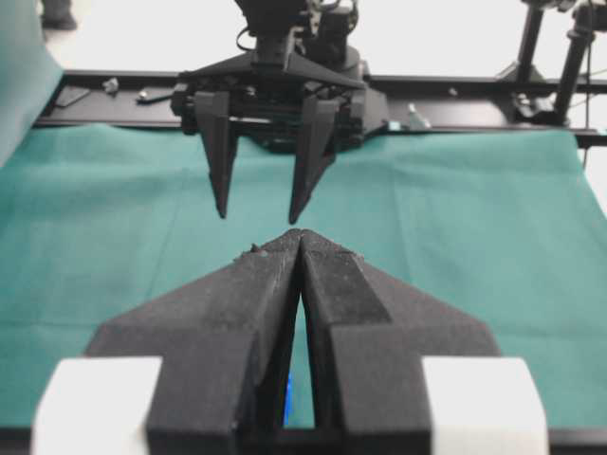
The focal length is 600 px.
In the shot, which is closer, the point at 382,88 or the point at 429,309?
the point at 429,309

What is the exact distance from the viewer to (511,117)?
29.37 inches

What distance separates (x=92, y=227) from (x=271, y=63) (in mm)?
285

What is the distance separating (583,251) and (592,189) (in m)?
0.10

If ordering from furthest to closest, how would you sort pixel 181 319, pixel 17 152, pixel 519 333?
pixel 17 152
pixel 519 333
pixel 181 319

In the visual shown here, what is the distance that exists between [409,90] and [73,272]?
487 mm

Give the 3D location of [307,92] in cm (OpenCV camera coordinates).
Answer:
(1.0, -8.5, 38.9)

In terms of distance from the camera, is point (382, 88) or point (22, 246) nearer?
point (22, 246)

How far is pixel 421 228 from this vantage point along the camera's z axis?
56.6 cm

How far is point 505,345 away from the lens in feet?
1.54

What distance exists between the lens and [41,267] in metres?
0.53

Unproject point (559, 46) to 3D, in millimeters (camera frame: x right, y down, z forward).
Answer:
(371, -247, 837)

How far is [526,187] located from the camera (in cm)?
62.0

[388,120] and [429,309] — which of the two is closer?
[429,309]

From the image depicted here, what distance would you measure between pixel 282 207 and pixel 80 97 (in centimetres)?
34.2

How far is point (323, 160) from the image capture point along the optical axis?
379 millimetres

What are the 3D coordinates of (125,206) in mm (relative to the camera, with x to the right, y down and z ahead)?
(-166, -17, 601)

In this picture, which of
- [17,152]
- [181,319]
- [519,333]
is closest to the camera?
[181,319]

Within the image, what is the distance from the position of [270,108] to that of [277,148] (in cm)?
28.8

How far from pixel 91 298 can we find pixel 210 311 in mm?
470

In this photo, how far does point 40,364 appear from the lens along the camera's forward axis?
456 millimetres

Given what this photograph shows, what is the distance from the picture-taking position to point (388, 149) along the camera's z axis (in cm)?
67.1

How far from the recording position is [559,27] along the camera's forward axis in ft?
2.70
